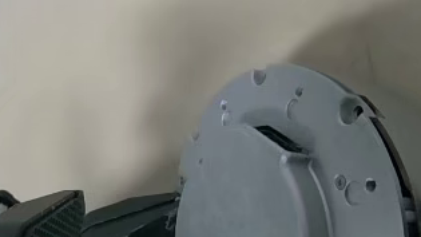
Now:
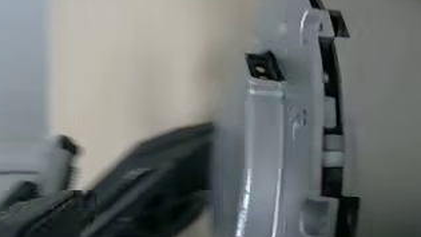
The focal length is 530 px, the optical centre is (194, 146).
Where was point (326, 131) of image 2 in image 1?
moved
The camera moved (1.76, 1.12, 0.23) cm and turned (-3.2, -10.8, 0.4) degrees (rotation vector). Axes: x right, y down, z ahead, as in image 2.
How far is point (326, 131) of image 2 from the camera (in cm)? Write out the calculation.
Same point in image 1: it moved, so can't triangulate
Depth by eye ~ 8.0 cm
